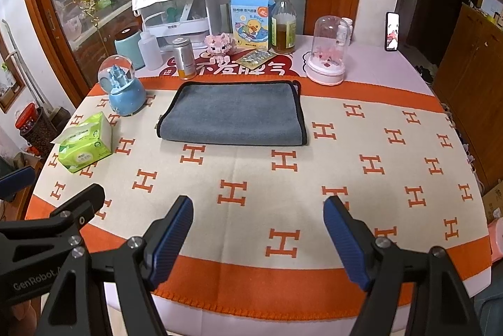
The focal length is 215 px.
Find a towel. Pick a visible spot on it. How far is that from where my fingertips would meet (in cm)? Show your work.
Where the fingertips would meet: pixel (259, 199), depth ≈ 12.9 cm
Towel: pixel (234, 115), depth ≈ 44.9 cm
Ahead = object depth - fingertip depth = 44.9 - 12.9 = 32.0 cm
Right of the fingertips ≈ -5.1 cm
Down from the fingertips ≈ -8.9 cm
Straight-line distance = sqrt(ahead^2 + right^2 + down^2) = sqrt(32.0^2 + (-5.1)^2 + (-8.9)^2) = 33.6 cm
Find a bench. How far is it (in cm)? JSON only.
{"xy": [362, 180], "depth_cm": 35.8}
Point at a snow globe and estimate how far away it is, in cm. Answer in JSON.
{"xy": [121, 87], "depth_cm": 43.3}
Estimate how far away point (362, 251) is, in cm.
7.5
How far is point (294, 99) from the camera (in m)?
0.469
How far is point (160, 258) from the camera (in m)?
0.076
